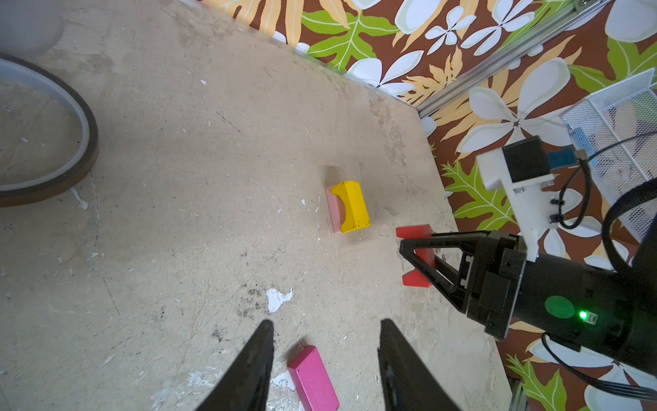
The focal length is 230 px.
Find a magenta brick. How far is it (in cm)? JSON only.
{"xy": [313, 379], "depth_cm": 21.7}
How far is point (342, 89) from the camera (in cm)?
43.2
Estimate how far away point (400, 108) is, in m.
0.59
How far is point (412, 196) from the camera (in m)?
0.49
